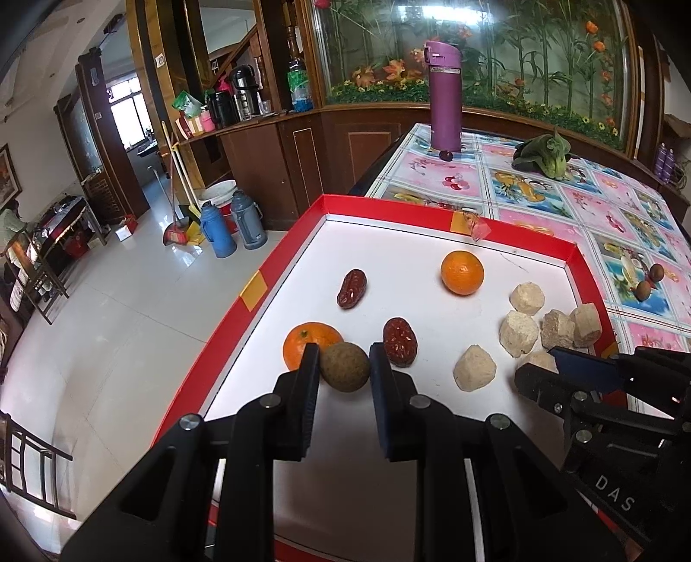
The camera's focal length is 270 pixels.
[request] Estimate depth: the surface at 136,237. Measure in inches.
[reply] 84.0
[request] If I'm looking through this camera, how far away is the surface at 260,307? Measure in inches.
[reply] 7.1
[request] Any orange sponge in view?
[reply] no
